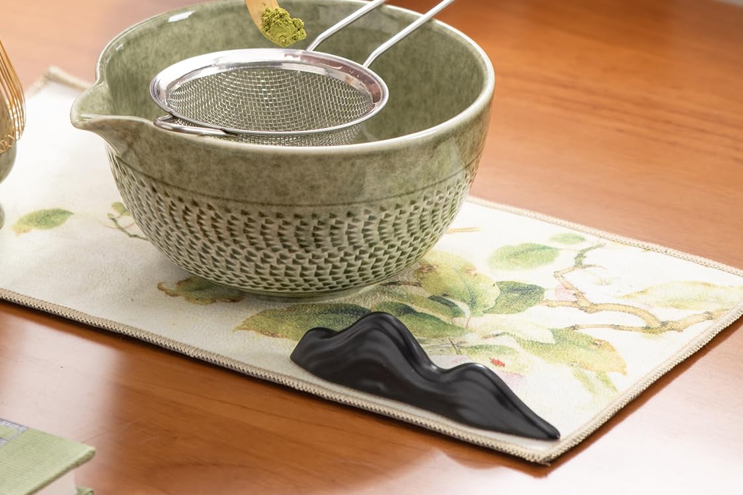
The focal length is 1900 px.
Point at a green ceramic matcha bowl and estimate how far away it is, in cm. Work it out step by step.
Position in the image: (286, 184)
Edge pixels: (78, 127), (479, 154)
Apparent size = sqrt((479 - 78)**2 + (154 - 127)**2) = 402 px
Actual size ~ 12.6 cm
Distance from the camera = focal length * actual size / apparent size = 1900 * 12.6 / 402 = 59.6 cm
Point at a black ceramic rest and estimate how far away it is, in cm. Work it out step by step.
Position in the image: (415, 377)
Edge pixels: (304, 335), (560, 434)
Apparent size = sqrt((560 - 304)**2 + (434 - 335)**2) = 274 px
Actual size ~ 8.3 cm
Distance from the camera = focal length * actual size / apparent size = 1900 * 8.3 / 274 = 57.6 cm
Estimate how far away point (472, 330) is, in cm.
60.5
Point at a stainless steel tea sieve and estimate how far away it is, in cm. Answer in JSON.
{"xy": [291, 82], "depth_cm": 67.4}
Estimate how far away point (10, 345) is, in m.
0.60
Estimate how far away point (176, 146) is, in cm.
57.9
